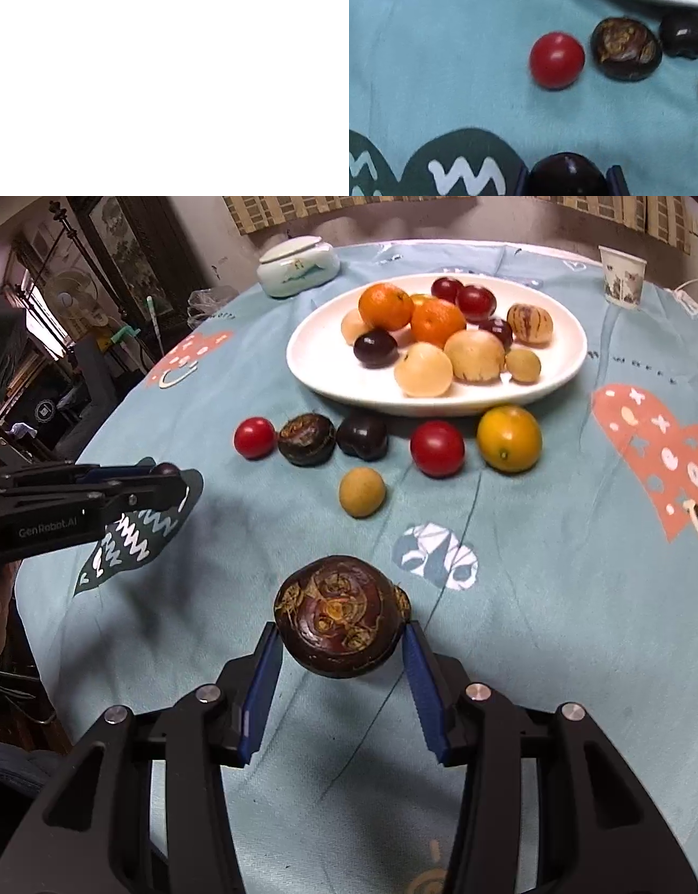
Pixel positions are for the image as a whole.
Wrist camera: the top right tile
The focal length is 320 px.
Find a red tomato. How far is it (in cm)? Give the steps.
Position in the image: (556, 60)
Endpoints: (556, 31), (556, 90)
Apparent size = 90 - 31 = 59 px
True size ≈ 3.2 cm
Depth = focal length * true size / apparent size = 320 * 3.2 / 59 = 17.4 cm
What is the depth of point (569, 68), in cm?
17.0
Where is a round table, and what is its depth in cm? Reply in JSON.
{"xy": [410, 54], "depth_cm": 18.3}
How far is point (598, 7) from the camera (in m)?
0.20
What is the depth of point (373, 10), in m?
0.19
